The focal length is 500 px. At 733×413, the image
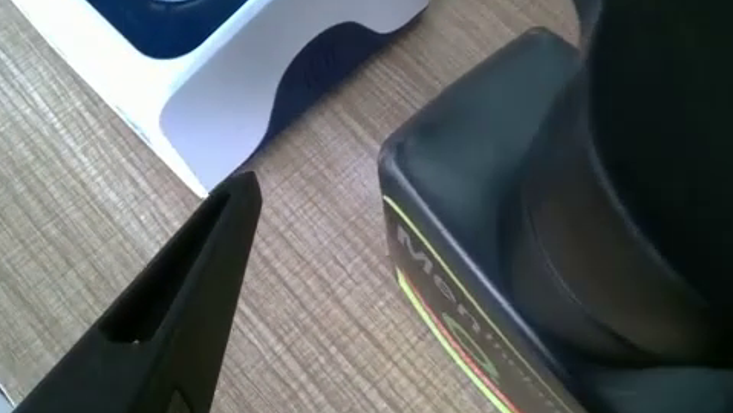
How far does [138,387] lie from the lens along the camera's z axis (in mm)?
75

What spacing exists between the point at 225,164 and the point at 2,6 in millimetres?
120

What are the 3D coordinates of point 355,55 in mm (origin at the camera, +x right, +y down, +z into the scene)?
(-3, -52, 174)

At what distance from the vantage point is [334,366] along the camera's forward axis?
155 mm

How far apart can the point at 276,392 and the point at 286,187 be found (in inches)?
2.59

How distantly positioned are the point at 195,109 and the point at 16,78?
10.3cm

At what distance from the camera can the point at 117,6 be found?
0.427 ft

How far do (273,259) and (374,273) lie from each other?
33mm

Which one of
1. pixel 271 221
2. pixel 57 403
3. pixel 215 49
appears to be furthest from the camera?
pixel 271 221

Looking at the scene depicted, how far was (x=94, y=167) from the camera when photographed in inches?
7.10

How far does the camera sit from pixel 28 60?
195mm

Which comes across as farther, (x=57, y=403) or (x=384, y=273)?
(x=384, y=273)

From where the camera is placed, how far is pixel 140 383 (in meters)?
0.075

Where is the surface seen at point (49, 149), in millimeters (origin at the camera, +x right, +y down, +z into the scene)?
(-109, -20, 183)

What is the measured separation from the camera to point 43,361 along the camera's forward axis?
162mm

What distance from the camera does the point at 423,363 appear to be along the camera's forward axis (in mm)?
153

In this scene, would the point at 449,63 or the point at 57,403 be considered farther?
the point at 449,63
